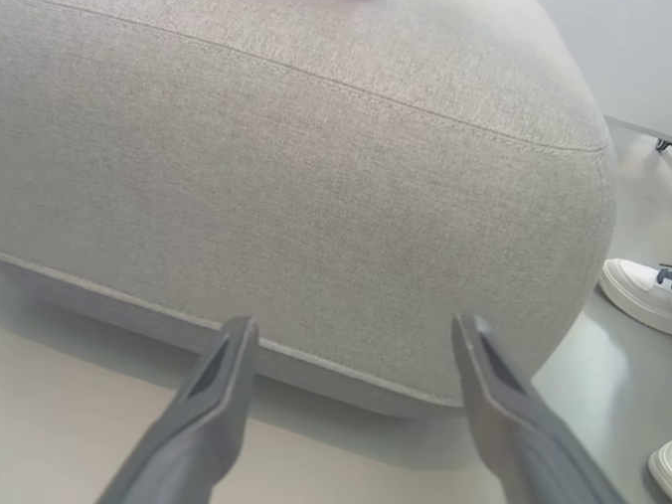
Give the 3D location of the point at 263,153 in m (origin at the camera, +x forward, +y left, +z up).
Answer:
(0.313, 0.045, 0.062)

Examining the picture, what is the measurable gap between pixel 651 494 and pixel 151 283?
545 mm

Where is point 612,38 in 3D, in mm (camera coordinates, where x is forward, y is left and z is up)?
(1197, -696, 539)

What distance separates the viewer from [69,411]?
0.446m

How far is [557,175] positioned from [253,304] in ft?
0.762

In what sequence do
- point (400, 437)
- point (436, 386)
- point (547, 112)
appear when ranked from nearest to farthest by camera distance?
point (547, 112) → point (436, 386) → point (400, 437)

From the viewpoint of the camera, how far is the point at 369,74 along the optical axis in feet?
1.000

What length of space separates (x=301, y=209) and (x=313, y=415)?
0.248m

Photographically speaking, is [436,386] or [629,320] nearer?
[436,386]

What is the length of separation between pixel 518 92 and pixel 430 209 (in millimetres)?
97

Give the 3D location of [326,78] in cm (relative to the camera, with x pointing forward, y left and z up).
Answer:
(30.3, 0.6, 10.6)

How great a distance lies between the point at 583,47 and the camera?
1.219 metres

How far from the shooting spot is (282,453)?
44.8cm

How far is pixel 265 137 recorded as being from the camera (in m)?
0.310

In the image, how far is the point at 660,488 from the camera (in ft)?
1.651

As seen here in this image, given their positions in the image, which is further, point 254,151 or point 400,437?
point 400,437

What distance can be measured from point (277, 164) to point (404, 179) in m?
0.080

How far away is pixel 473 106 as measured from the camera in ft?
0.987

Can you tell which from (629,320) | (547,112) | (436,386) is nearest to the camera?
(547,112)

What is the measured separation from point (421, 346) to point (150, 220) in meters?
0.216

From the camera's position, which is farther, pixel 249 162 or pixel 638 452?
pixel 638 452

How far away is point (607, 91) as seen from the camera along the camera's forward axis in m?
1.263

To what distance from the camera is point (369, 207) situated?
1.024 ft
